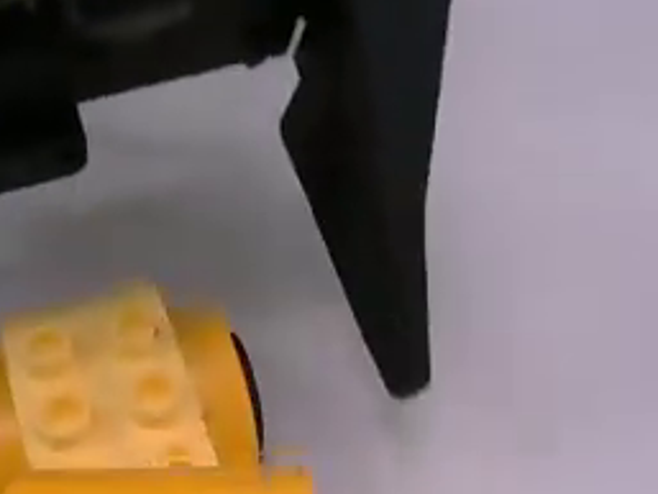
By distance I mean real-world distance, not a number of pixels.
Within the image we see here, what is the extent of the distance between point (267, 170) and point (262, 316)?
5.2cm

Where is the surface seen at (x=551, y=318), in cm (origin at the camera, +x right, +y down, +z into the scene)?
(5.1, 1.7, 24.7)

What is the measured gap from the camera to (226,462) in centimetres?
17.3

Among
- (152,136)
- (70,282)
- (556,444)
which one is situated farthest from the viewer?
(152,136)

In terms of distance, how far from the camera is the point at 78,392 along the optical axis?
17.1 cm

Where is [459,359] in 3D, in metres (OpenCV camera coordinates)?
(0.029, 0.026, 0.236)

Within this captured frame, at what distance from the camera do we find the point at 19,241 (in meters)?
0.251

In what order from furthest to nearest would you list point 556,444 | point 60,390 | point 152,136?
point 152,136
point 556,444
point 60,390

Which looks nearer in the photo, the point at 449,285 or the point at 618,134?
the point at 449,285

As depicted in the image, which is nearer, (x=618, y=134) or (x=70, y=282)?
(x=70, y=282)

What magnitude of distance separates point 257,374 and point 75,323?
0.057 m

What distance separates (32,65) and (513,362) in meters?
0.124

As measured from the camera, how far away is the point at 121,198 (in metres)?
0.265

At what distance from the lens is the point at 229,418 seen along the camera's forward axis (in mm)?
178

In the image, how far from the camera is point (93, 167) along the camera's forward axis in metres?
0.273

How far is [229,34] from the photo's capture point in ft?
0.661

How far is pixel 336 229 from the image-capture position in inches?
8.53

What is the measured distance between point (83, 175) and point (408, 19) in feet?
0.379

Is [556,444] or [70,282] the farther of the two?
[70,282]

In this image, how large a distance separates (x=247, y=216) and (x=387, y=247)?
79mm

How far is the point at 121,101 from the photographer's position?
0.293 m

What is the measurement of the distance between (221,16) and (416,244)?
0.055 m

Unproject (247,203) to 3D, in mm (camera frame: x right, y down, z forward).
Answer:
(-22, -11, 267)
